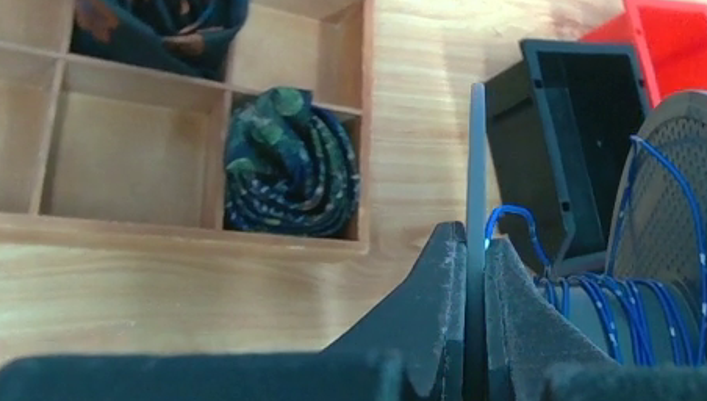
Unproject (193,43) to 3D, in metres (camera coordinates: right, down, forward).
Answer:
(-0.084, -0.085, 0.380)

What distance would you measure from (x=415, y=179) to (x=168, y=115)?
6.79 inches

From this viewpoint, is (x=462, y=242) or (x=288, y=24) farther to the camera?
(x=288, y=24)

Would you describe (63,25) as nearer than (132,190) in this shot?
Yes

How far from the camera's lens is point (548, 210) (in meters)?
0.463

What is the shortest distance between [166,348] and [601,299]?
289 millimetres

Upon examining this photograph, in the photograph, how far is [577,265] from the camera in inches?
18.93

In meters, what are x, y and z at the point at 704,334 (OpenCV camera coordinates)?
(0.084, 0.033, 0.151)

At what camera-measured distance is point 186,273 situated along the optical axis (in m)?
0.420

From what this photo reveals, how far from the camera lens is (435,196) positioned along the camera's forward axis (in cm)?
50.0

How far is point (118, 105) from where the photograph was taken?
419 millimetres

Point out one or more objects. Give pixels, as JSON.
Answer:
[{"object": "cables", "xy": [635, 325]}]

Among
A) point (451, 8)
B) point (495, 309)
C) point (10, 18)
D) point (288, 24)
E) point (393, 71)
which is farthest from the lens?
point (451, 8)

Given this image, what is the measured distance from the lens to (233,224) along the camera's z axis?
1.279ft

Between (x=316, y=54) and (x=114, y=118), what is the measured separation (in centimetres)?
13.9

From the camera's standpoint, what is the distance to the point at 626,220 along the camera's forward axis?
0.214 meters

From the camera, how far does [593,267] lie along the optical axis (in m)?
0.487

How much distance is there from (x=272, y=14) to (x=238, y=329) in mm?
209
